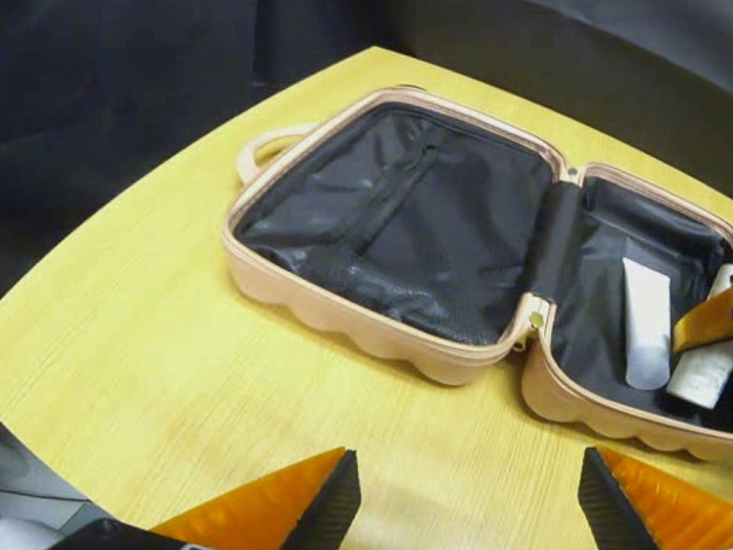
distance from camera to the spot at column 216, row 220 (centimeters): 33.8
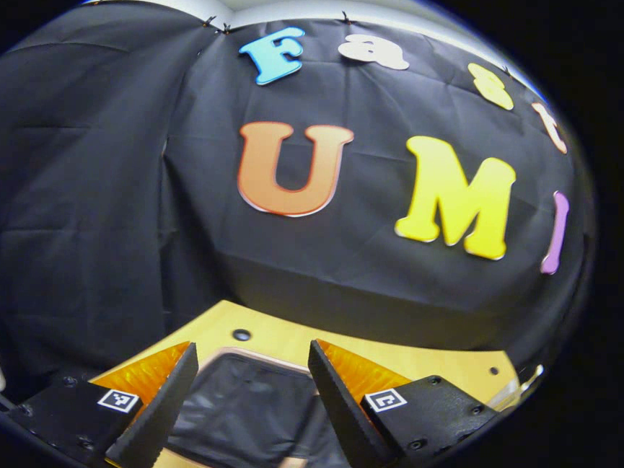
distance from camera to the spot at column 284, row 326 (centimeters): 53.5
